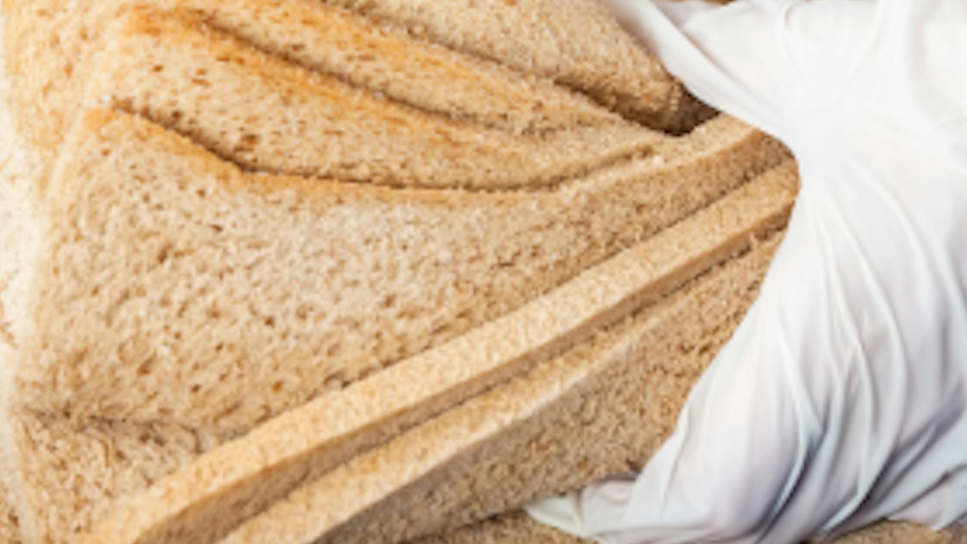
<question>Camera-to-white latex glove located at column 957, row 223 range? Answer in inches. Use a full sentence.</question>
<answer>The distance from the camera to the white latex glove located at column 957, row 223 is 17.5 inches.</answer>
<question>What's the 3D distance the white bread slice located at column 296, row 266 to the white latex glove located at column 957, row 223? Answer in inches. Use a full sentence.</question>
<answer>The Euclidean distance from the white bread slice located at column 296, row 266 to the white latex glove located at column 957, row 223 measures 5.1 inches.</answer>
<question>Can you tell how far the white bread slice located at column 296, row 266 is from the camera? Answer in inches. Use a full sentence.</question>
<answer>From the lens, the white bread slice located at column 296, row 266 is about 16.9 inches away.</answer>
<question>Say the depth of the spot at pixel column 399, row 84. Answer in inches. Use a full sentence.</question>
<answer>The camera is separated from the spot at pixel column 399, row 84 by 17.3 inches.</answer>
<question>Tell me the distance from the viewpoint to the spot at pixel column 712, row 179. Answer in inches. Use a full sentence.</question>
<answer>In camera coordinates, the spot at pixel column 712, row 179 has a depth of 18.2 inches.</answer>
<question>Find the distance between the spot at pixel column 880, row 197 and the camera. Answer in inches. Use a full sentence.</question>
<answer>The spot at pixel column 880, row 197 appears at a camera distance of 17.6 inches.</answer>
<question>Distance between the spot at pixel column 880, row 197 and the spot at pixel column 712, row 179 please
Answer in inches. Use a full sentence.</question>
<answer>The straight-line distance between the spot at pixel column 880, row 197 and the spot at pixel column 712, row 179 is 1.4 inches.</answer>
